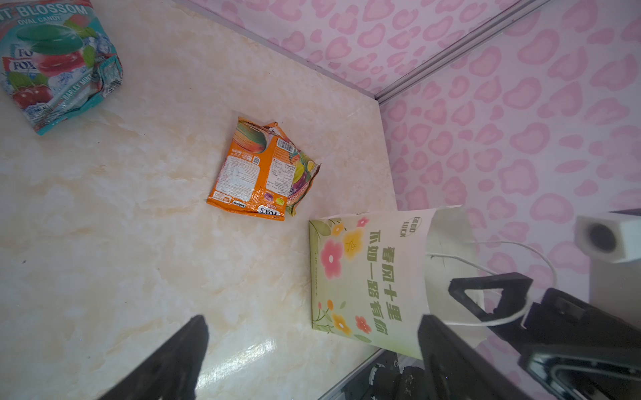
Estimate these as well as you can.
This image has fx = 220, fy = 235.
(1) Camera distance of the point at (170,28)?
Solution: Maybe 0.381 meters.
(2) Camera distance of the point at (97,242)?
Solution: Maybe 0.274 meters.
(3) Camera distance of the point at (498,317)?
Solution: Maybe 0.232 meters.
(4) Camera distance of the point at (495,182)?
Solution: Maybe 0.620 meters.
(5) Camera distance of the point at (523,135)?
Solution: Maybe 0.574 meters.
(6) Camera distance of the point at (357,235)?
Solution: Maybe 0.371 meters.
